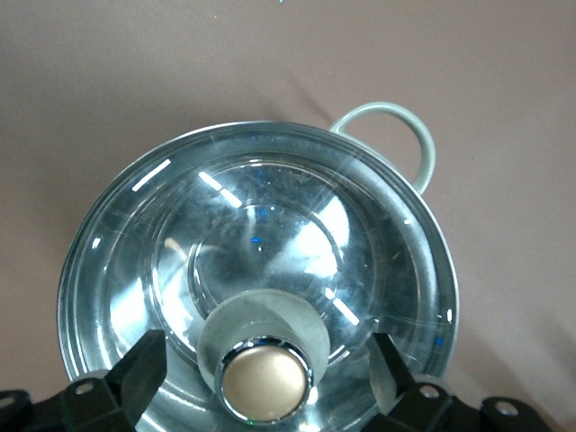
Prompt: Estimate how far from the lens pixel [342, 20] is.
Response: 31.3 cm

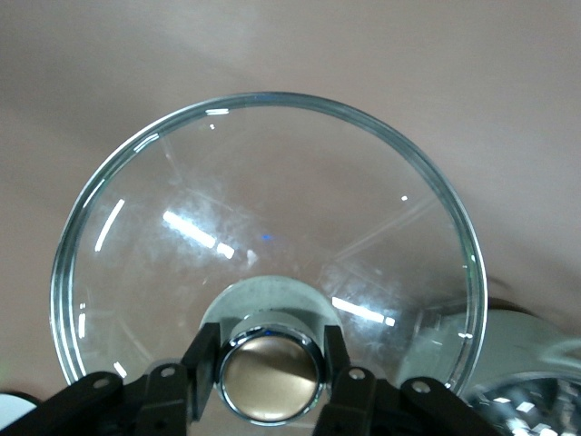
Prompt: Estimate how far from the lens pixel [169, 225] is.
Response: 20.6 cm

